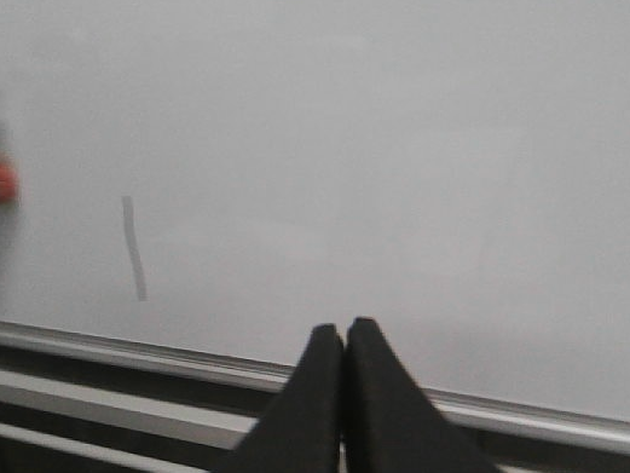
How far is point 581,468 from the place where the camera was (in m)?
0.336

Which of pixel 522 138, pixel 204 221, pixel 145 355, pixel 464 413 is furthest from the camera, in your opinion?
pixel 145 355

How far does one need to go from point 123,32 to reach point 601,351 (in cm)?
30.2

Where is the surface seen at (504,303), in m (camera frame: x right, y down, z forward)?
(0.098, 0.034, 0.305)

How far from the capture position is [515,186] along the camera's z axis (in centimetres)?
28.0

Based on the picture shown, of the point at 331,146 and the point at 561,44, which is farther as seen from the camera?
the point at 331,146

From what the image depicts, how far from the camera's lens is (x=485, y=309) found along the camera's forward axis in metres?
0.310

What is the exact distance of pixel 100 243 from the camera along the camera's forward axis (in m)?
0.397

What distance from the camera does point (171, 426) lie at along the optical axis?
1.430 feet

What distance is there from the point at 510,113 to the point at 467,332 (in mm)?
121

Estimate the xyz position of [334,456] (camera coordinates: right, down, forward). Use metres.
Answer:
(0.002, 0.026, 0.072)

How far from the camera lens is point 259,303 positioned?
1.201 ft

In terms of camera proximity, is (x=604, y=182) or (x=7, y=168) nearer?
(x=604, y=182)

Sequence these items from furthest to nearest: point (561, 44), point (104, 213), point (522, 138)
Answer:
point (104, 213)
point (522, 138)
point (561, 44)

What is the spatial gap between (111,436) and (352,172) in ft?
1.012

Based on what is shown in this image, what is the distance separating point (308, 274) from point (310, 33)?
0.134 metres

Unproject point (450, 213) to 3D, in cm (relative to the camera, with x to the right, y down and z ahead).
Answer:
(6.9, -1.2, 29.7)

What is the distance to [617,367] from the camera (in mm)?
296

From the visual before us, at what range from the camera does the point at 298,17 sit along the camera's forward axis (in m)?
0.287

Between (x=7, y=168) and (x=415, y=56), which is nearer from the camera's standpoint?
(x=415, y=56)

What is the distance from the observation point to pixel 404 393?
0.281ft

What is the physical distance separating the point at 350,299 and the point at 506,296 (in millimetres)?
86

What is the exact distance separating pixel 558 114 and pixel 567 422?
6.38 inches
